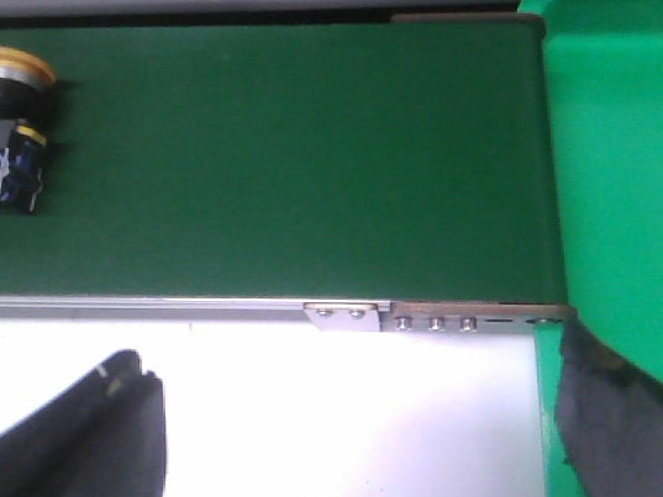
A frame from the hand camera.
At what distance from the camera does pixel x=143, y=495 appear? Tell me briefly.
Somewhere near 10.9 cm.
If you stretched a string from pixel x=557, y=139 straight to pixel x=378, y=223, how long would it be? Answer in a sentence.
I get 14.9 cm.
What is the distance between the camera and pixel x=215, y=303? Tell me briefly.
Roughly 28.0 cm.
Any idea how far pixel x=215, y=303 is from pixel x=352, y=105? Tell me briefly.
About 11.7 cm.
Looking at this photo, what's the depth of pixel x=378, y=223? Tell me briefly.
About 28.1 cm.
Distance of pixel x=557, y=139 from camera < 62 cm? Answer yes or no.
Yes.
